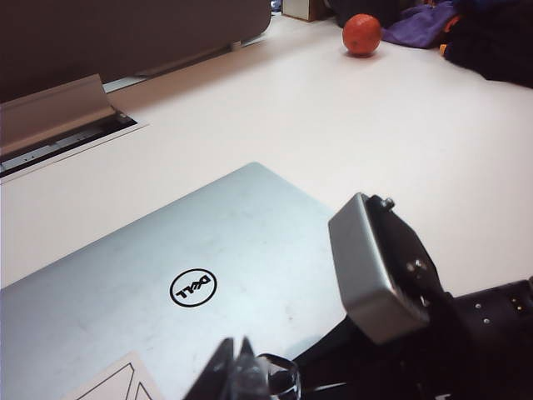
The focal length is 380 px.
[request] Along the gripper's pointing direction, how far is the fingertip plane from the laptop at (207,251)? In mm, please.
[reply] 225mm.
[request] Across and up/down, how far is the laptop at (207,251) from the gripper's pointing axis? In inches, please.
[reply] Left: 2.2in / down: 5.3in.
